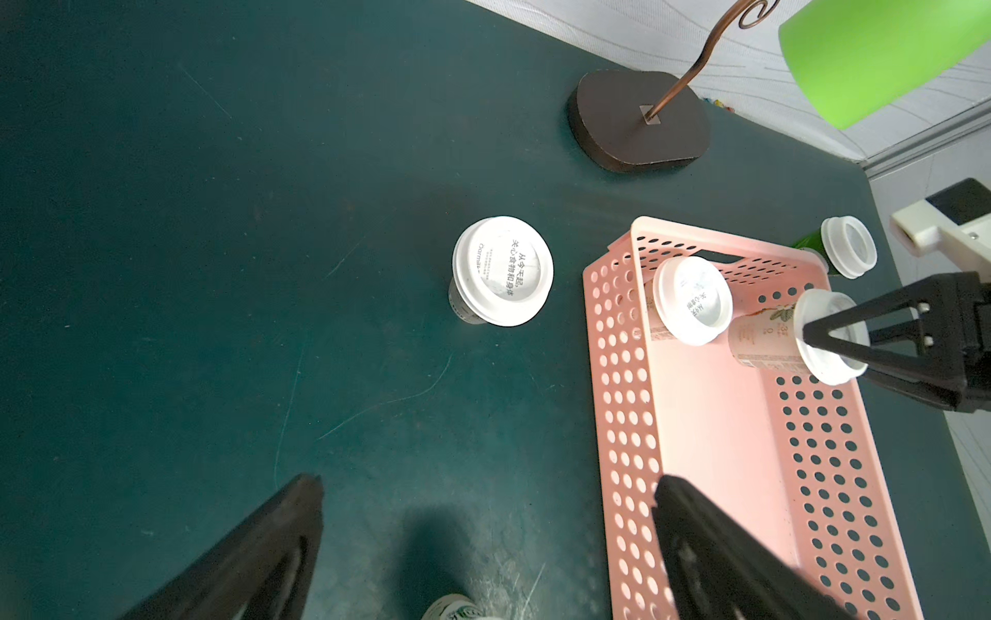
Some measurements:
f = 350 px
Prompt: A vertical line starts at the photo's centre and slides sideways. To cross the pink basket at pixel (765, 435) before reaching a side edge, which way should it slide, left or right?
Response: right

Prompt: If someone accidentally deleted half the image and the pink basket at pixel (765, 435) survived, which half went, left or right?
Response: left

